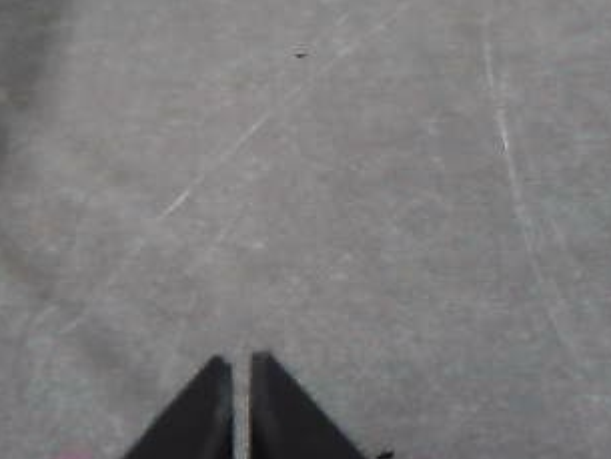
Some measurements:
How far is point column 135, row 9 from where the picture was taken?
1) 28.7cm
2) 81.6cm
3) 137.6cm
4) 48.4cm
4)
How far is point column 197, row 427 from where the picture was taken?
1) 26.9cm
2) 16.3cm
3) 44.5cm
4) 9.9cm
4)
How far is point column 133, row 71 from where the picture was taken?
1) 29.1cm
2) 43.0cm
2)
How far is point column 429, row 423 from where the picture was taken?
1) 26.6cm
2) 12.2cm
1)
How far is point column 133, row 437 from where the picture was taken?
1) 25.8cm
2) 72.1cm
3) 43.2cm
1)
How far is point column 597, row 239 from where the picture was taken?
1) 33.4cm
2) 50.3cm
3) 22.2cm
4) 14.8cm
1)
camera to point column 479, row 283 distance pls
1) 31.4cm
2) 18.6cm
3) 53.1cm
1)
Can you estimate how far point column 197, row 427 is from point column 597, row 239?
1) 67.5cm
2) 42.1cm
3) 26.3cm
3)
